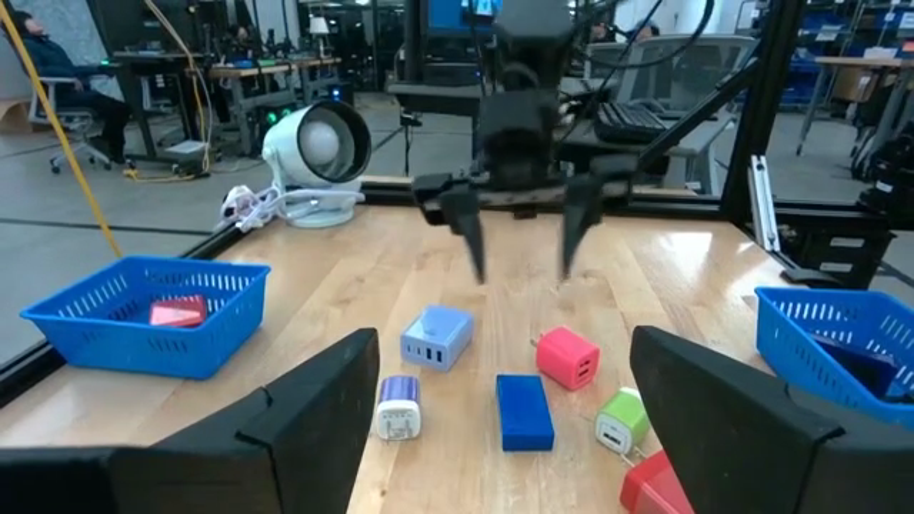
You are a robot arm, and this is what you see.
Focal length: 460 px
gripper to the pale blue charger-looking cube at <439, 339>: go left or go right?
Left
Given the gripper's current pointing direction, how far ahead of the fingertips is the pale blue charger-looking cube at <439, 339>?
Approx. 24.5 cm
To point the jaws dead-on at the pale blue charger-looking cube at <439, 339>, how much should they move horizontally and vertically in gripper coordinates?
2.9 cm to the left, then 13.7 cm down
